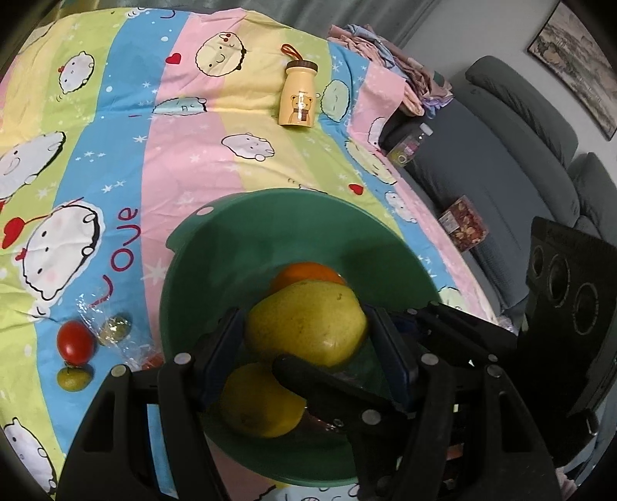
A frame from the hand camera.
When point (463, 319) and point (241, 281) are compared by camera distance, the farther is point (241, 281).
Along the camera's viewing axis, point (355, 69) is 45 cm out.
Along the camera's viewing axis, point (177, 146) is 25 cm out.
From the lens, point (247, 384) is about 11 cm away.
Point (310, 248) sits 22 cm from the camera.
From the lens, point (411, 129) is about 60 cm away.
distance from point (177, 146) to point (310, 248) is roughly 22 cm
